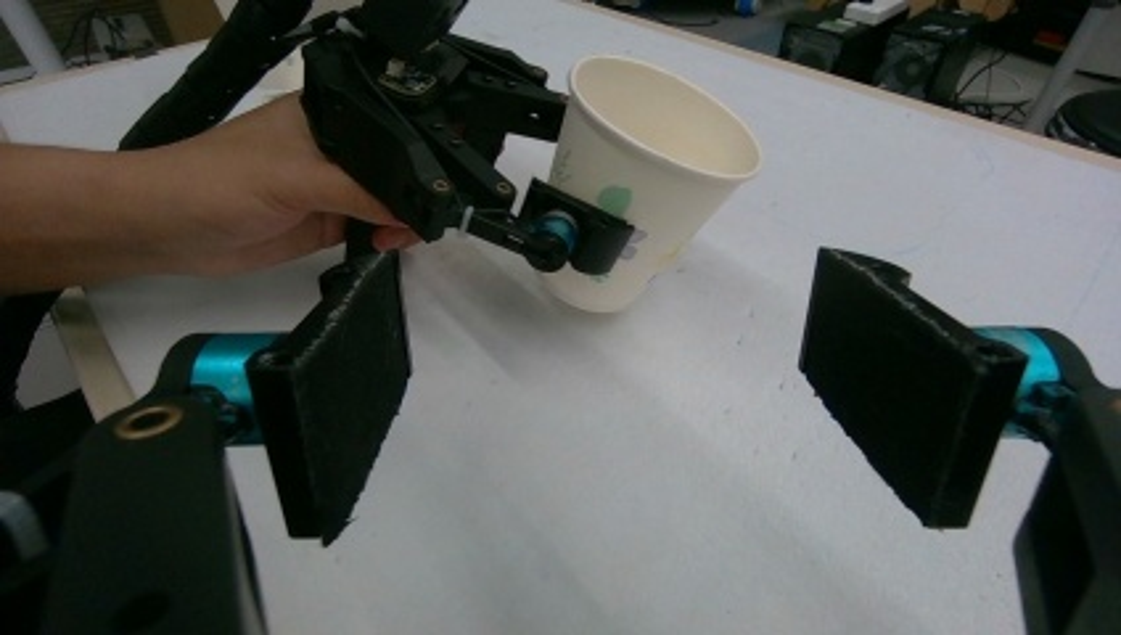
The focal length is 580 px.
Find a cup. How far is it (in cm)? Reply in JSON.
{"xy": [657, 157], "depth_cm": 19.1}
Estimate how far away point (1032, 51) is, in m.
2.119
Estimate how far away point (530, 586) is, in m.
0.177
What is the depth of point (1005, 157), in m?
0.371
